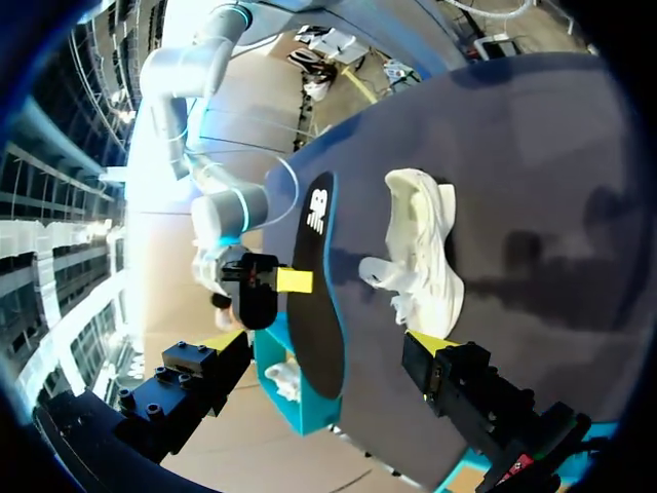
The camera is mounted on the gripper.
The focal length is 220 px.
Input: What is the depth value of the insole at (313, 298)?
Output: The depth is 0.219 m.
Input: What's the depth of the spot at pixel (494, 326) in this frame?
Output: Depth: 0.253 m.
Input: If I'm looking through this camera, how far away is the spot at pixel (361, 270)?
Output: Somewhere near 0.280 m.
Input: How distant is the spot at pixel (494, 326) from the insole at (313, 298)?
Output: I get 0.289 m.
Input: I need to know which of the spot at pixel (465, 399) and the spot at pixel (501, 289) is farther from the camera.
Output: The more distant is the spot at pixel (501, 289).
